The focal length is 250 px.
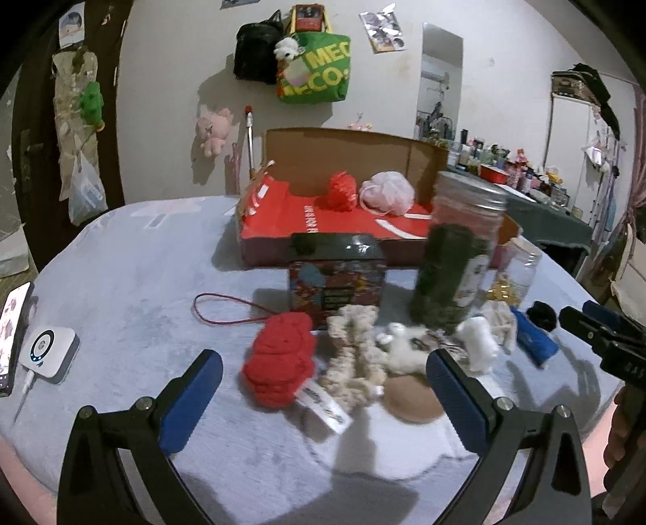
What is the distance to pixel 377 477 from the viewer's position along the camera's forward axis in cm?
10.1

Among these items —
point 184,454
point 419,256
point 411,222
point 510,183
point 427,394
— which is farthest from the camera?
point 510,183

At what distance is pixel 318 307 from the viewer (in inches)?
7.11

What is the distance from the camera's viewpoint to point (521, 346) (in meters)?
0.177

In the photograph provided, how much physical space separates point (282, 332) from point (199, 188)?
136.6 cm

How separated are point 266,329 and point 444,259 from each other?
0.438ft

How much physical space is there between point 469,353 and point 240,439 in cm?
17.3

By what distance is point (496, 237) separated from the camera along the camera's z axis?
151mm

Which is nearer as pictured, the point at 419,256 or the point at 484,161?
the point at 419,256

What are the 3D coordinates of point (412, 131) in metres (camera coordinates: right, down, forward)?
(0.505, -0.846, 1.154)

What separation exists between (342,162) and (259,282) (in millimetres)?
317

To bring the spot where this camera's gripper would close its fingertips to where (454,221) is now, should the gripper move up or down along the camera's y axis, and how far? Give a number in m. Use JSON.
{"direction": "up", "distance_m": 0.075}

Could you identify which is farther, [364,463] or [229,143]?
[229,143]

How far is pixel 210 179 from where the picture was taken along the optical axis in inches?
46.62

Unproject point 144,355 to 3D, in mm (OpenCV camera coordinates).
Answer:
(-139, 58, 148)

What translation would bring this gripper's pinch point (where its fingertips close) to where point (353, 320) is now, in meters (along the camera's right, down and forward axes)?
(0.020, -0.009, 0.030)

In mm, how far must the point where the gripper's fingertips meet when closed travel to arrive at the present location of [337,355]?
29

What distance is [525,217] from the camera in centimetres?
77.2

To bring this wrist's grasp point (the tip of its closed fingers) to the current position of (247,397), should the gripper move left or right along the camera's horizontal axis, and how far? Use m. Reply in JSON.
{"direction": "left", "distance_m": 0.048}

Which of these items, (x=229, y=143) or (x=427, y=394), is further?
(x=229, y=143)

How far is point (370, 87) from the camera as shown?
995mm

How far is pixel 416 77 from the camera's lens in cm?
95.7

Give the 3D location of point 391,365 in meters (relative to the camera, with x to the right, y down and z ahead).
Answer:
(0.044, 0.054, 0.148)

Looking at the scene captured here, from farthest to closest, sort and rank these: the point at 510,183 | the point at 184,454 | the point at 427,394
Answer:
the point at 510,183 > the point at 427,394 > the point at 184,454

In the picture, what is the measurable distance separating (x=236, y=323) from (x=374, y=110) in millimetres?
1338

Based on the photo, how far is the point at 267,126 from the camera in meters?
1.069

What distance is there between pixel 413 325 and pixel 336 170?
1.150ft
